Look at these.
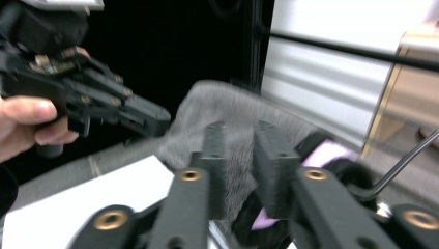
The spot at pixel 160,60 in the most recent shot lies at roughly one hundred thirty-two centimetres from the camera.
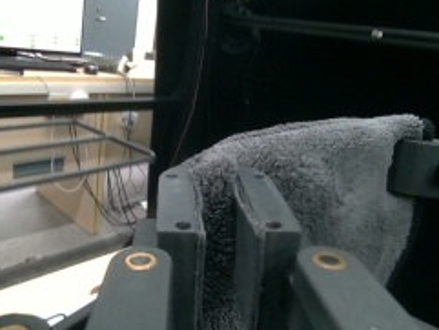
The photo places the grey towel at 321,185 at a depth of fourteen centimetres.
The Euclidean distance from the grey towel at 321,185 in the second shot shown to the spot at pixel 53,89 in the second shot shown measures one hundred forty-eight centimetres.
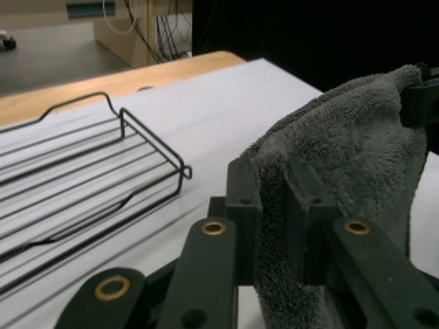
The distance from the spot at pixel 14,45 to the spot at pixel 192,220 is one hundred ninety-six centimetres.
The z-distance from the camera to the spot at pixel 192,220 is twenty-nine centimetres.
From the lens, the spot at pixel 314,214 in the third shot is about six centimetres away.
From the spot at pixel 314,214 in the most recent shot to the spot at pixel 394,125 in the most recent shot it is twelve centimetres.
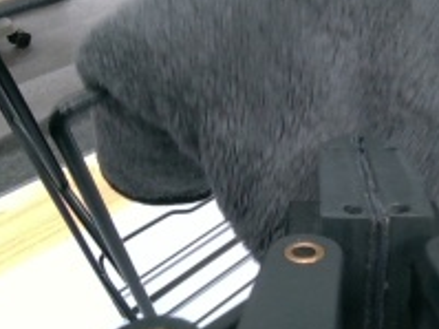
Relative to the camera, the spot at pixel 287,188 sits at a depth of twelve centimetres.
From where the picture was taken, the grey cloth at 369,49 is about fourteen centimetres away.
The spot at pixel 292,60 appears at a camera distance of thirteen centimetres.
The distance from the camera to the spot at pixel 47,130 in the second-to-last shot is thirty-six centimetres.
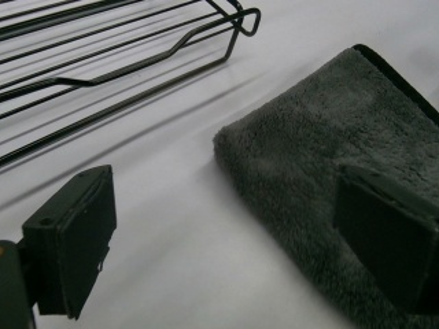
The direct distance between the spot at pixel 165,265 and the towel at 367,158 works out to thirteen centimetres.
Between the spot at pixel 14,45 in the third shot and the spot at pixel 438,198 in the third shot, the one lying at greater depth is the spot at pixel 14,45 in the third shot.
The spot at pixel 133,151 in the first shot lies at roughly one hundred sixty centimetres from the camera.
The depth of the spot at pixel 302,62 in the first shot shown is one hundred fifty-one centimetres.
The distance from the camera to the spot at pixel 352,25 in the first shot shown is one hundred eighteen centimetres.
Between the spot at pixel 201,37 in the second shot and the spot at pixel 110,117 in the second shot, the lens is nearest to the spot at pixel 201,37 in the second shot.
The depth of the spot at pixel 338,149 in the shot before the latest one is eleven centimetres.
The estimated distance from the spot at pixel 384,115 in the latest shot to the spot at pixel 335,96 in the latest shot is three centimetres.
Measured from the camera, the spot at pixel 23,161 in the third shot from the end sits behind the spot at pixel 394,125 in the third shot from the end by seventeen centimetres.
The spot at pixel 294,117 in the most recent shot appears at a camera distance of nineteen centimetres.
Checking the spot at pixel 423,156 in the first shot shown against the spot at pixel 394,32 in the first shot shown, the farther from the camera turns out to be the spot at pixel 423,156 in the first shot shown.
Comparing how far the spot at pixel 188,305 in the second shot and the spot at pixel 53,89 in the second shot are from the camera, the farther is the spot at pixel 53,89 in the second shot.
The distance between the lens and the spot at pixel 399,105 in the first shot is one hundred eighteen centimetres.
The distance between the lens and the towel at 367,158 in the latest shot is eighteen centimetres.
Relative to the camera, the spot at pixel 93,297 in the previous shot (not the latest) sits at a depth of thirty-eight centimetres.
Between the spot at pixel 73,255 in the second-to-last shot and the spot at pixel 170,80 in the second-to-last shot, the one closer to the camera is the spot at pixel 170,80 in the second-to-last shot.
